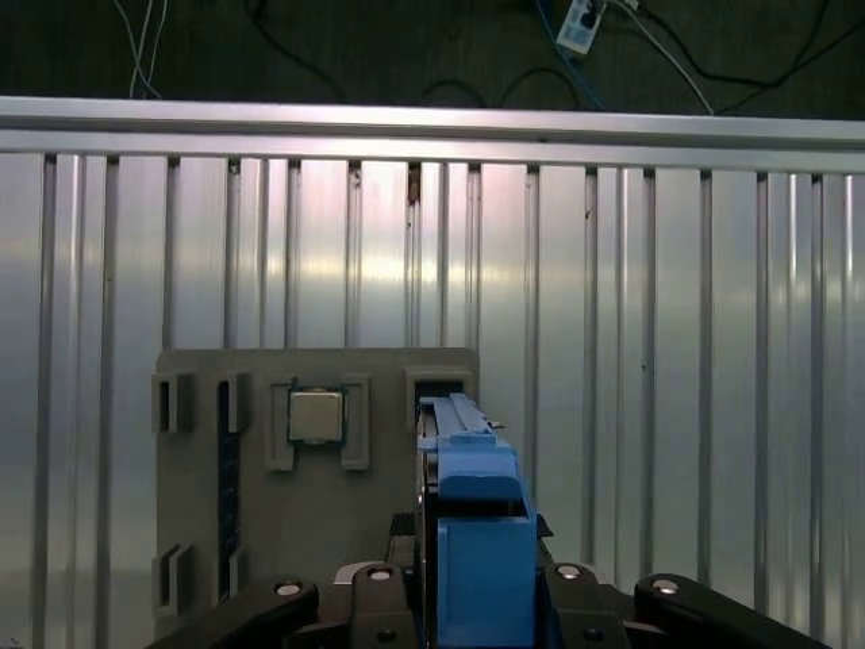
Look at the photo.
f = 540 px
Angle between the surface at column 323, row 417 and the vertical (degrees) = 89
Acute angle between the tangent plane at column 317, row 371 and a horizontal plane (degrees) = 12
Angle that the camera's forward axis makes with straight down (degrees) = 3
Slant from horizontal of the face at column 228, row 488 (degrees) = 76
